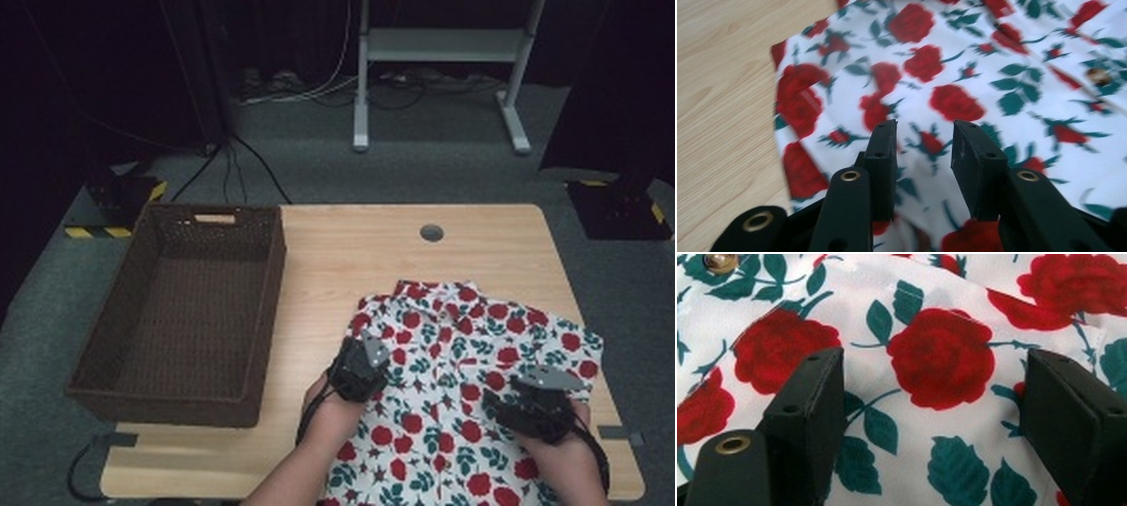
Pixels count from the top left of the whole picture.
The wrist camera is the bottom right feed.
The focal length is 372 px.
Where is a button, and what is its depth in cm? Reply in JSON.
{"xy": [720, 256], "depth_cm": 13.5}
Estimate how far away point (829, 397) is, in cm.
8.0
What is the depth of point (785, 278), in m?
0.134
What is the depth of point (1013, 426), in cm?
10.6
